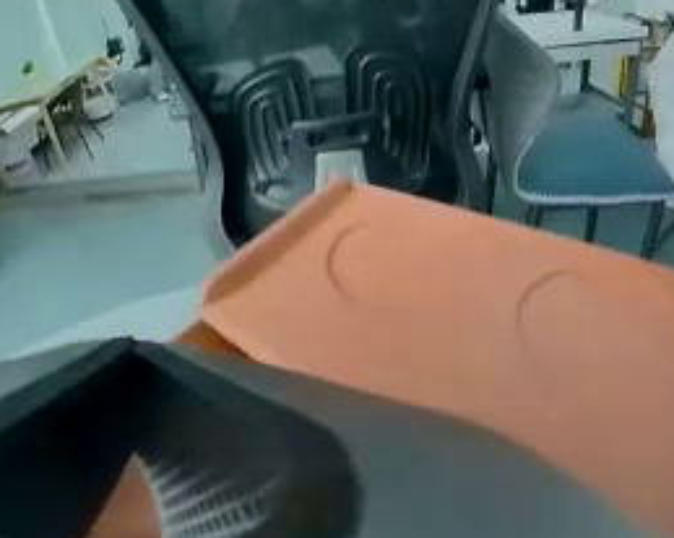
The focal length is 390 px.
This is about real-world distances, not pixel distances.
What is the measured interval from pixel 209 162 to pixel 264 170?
0.091 meters

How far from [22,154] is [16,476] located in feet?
11.089

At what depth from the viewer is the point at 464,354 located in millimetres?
191

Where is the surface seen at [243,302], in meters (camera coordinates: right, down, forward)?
(-0.046, 0.018, 0.206)

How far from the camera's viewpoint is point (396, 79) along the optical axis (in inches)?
20.97

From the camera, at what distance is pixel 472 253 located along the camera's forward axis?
229mm

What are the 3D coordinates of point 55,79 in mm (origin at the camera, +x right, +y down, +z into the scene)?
(-2152, -1482, 2316)

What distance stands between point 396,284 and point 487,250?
5.5 cm

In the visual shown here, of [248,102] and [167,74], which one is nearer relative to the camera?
[167,74]

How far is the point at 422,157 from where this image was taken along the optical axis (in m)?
0.629

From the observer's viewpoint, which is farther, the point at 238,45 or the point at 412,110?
the point at 412,110

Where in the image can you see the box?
(500,336)

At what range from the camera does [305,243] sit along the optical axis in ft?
0.783

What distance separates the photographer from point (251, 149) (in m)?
0.606

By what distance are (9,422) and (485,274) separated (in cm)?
21.1

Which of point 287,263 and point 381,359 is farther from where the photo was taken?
point 287,263

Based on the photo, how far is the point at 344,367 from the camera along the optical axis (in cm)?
18.5

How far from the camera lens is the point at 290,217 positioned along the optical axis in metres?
0.242
